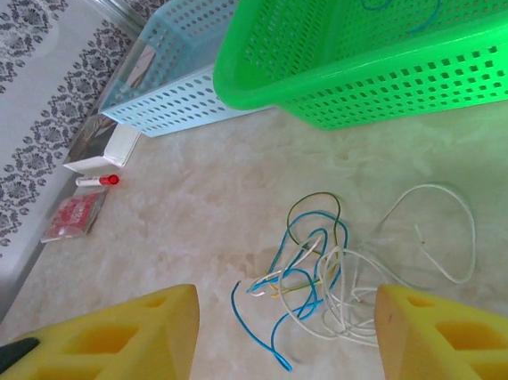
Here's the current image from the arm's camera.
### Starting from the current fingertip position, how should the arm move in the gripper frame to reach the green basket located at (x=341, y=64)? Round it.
Shift 3 centimeters right, 4 centimeters up and 13 centimeters forward.

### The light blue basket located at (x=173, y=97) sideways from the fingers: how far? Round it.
Should be 13 centimeters left.

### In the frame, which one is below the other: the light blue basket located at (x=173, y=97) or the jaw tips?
In the frame, the jaw tips are below the light blue basket located at (x=173, y=97).

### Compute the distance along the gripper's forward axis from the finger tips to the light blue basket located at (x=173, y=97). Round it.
Estimated 33 centimeters.

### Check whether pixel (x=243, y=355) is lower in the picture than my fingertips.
Yes.

